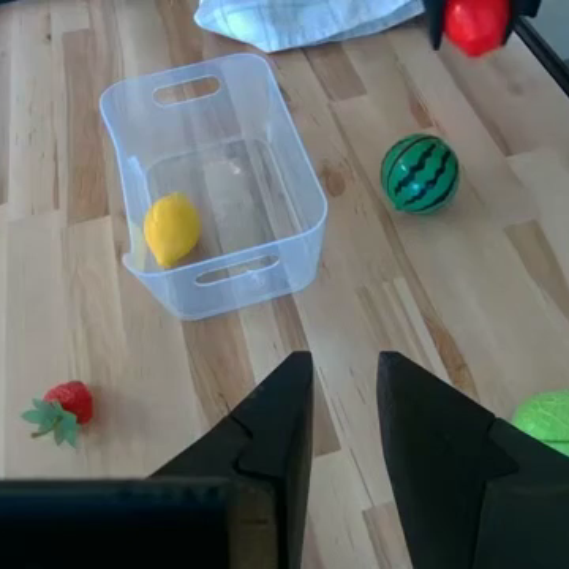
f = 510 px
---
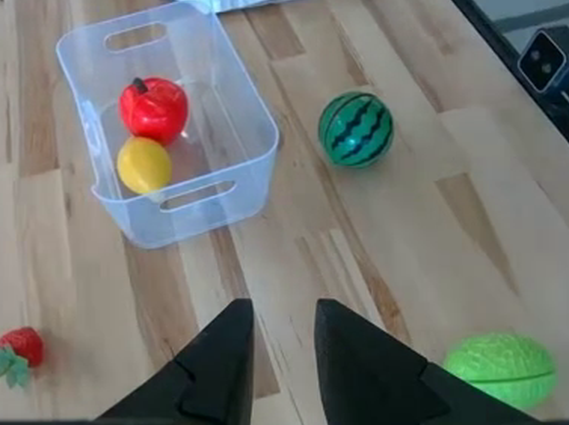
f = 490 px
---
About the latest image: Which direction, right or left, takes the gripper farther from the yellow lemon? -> right
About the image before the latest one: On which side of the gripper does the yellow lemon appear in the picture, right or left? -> left
